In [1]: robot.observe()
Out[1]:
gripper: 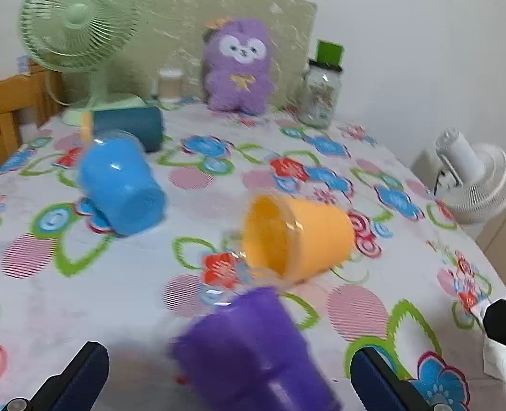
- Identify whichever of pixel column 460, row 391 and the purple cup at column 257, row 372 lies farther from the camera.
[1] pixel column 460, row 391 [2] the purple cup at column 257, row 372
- [1] pixel column 460, row 391
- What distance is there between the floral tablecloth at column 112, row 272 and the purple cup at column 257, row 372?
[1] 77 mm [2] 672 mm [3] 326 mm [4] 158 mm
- [4] 158 mm
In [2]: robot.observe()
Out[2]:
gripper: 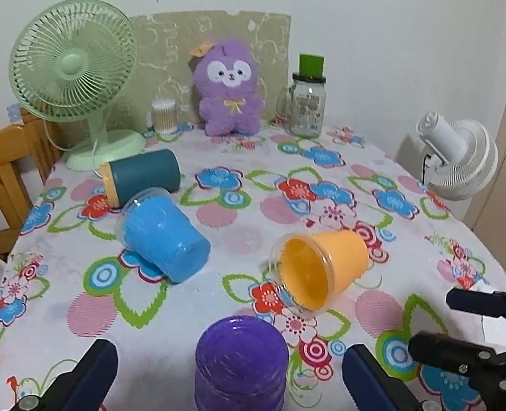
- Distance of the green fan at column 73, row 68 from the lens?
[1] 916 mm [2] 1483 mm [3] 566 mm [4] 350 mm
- [4] 350 mm
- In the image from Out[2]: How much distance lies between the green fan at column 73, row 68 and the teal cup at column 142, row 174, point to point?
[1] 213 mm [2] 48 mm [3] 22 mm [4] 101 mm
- [1] 213 mm
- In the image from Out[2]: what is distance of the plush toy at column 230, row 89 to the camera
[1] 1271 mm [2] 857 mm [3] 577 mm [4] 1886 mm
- [3] 577 mm
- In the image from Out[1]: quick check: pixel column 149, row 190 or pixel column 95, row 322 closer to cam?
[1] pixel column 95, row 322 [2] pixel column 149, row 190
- [1] pixel column 95, row 322
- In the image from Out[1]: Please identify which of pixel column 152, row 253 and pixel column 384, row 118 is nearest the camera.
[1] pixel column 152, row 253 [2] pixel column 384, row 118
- [1] pixel column 152, row 253
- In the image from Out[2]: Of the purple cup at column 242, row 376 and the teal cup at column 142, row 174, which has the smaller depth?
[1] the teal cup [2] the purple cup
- [2] the purple cup
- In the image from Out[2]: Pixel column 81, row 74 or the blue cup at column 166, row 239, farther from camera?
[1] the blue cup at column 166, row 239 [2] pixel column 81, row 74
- [2] pixel column 81, row 74
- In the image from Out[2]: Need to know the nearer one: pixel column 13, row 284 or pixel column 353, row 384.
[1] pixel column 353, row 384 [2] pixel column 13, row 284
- [1] pixel column 353, row 384
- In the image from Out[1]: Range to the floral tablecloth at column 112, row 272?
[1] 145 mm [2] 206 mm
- [2] 206 mm
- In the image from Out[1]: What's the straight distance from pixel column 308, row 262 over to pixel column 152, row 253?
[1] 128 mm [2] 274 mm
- [1] 128 mm
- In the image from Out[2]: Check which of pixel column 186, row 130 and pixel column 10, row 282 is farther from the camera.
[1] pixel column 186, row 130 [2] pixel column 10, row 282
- [1] pixel column 186, row 130
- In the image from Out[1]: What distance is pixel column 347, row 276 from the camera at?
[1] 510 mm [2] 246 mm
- [2] 246 mm
